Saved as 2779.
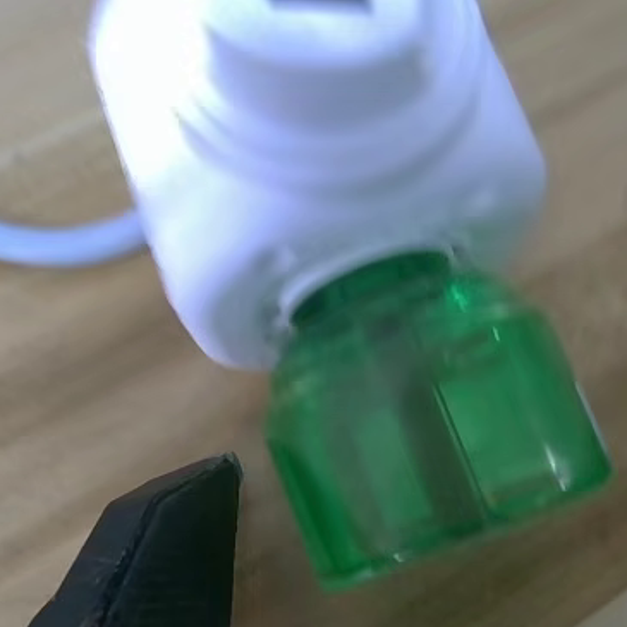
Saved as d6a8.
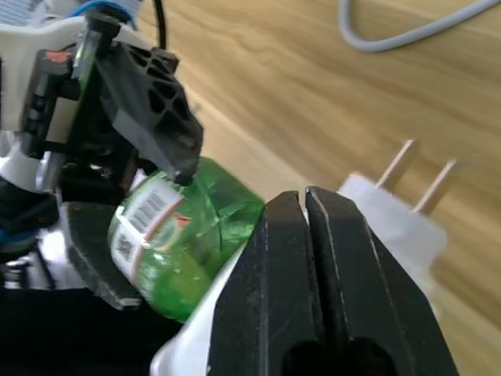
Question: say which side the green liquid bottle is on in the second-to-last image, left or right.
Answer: Right

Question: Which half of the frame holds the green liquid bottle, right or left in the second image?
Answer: Left

